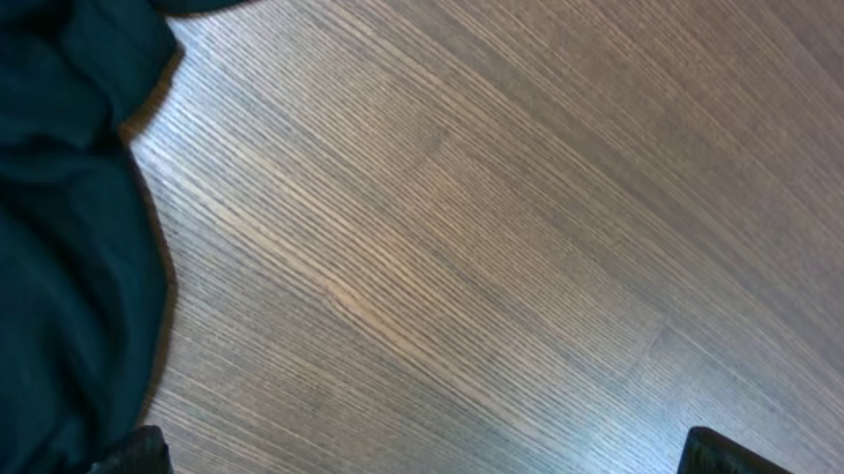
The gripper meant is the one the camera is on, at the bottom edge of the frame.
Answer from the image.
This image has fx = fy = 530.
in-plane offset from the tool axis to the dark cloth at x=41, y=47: 5.5 inches to the left, 2.4 inches up
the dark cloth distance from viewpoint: 7.5 inches
